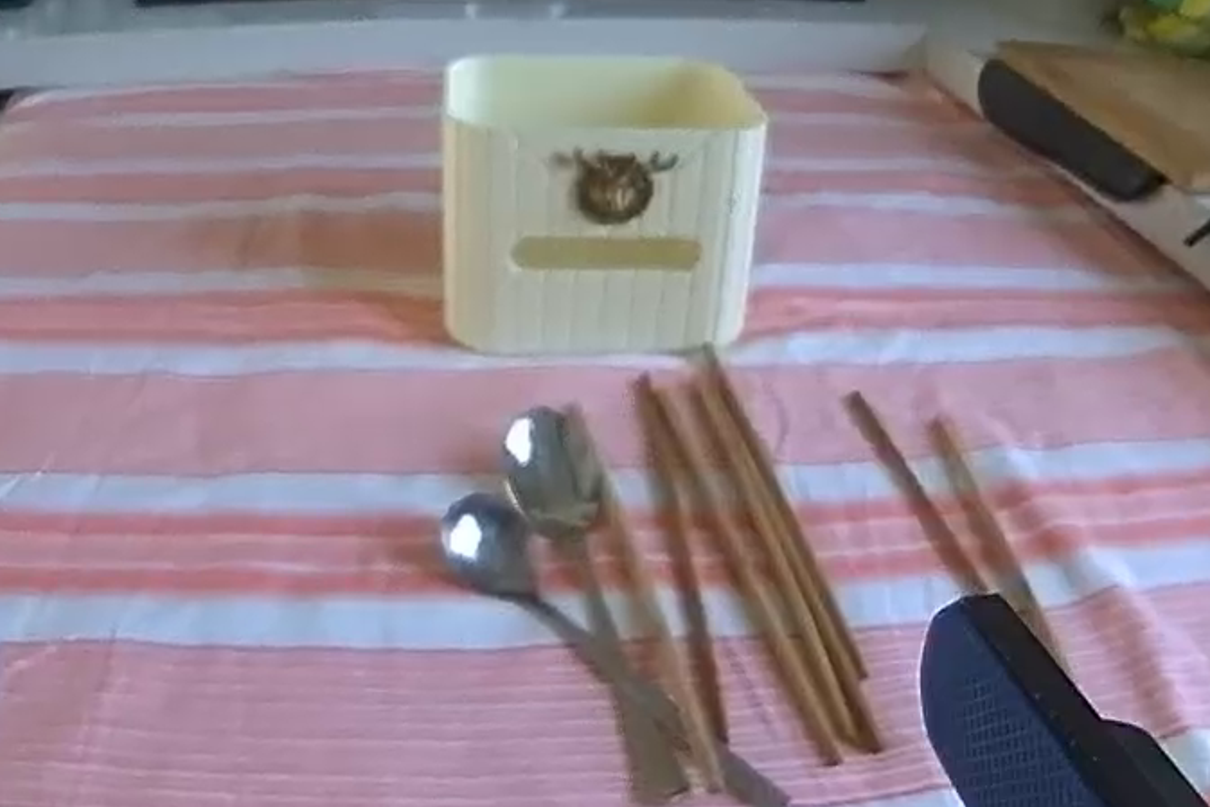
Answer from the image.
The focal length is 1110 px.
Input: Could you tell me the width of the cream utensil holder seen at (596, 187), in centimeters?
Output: About 15.7 centimeters.
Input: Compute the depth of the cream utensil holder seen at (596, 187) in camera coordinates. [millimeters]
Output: About 534 millimeters.
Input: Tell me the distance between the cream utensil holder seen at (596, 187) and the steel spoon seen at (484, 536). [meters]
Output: About 0.193 meters.
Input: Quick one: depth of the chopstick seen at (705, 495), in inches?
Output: About 18.4 inches.
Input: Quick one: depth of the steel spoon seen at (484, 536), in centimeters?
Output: About 41.9 centimeters.
